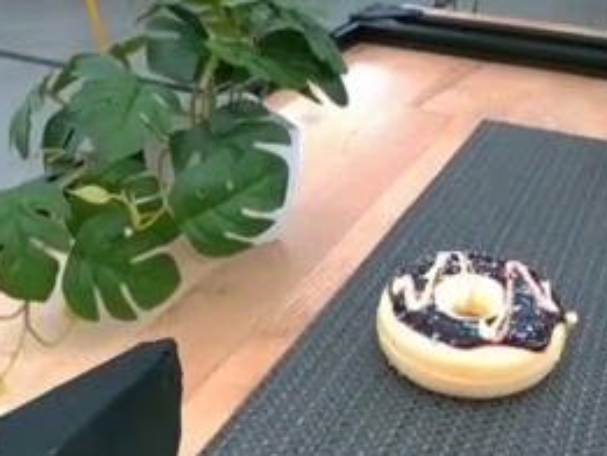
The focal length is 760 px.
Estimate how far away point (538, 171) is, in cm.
51.7
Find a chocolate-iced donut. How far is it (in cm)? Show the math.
Location: (475, 324)
Endpoints: (378, 306), (565, 346)
Apparent span = sqrt((565 - 378)^2 + (346 - 306)^2) = 191 px
Physical span ≈ 8.1 cm
Depth = focal length * physical span / apparent span = 760 * 8.1 / 191 = 32.2 cm
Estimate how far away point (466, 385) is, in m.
0.31
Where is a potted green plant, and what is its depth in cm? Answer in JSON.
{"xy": [163, 145], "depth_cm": 34.9}
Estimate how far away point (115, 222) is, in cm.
33.7
